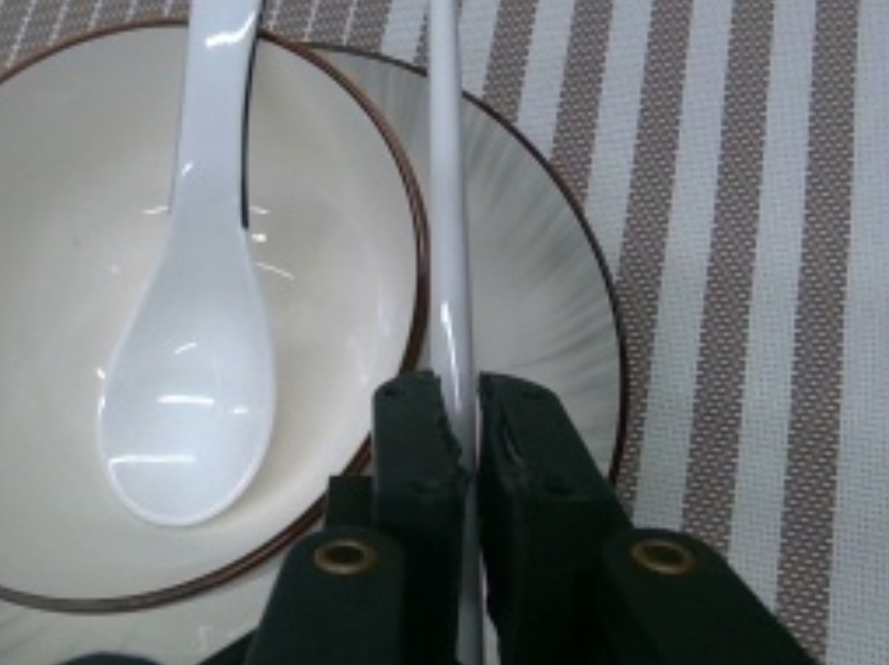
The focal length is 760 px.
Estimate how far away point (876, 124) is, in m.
0.202
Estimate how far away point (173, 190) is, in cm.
16.0
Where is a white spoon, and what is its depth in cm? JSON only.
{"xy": [187, 379], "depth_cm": 16.9}
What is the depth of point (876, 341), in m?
0.187
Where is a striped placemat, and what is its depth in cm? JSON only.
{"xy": [705, 82], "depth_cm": 21.3}
